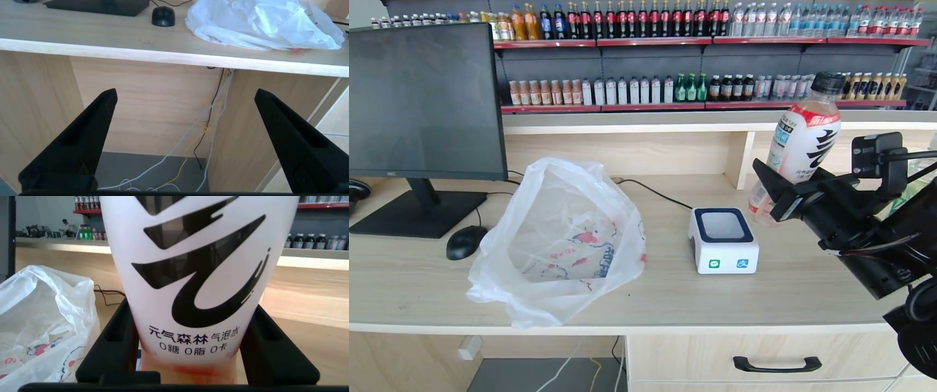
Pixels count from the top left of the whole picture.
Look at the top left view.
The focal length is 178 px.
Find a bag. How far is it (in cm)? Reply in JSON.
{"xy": [262, 22], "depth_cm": 23.8}
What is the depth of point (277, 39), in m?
0.256
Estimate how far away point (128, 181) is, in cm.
103.7
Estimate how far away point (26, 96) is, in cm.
57.7
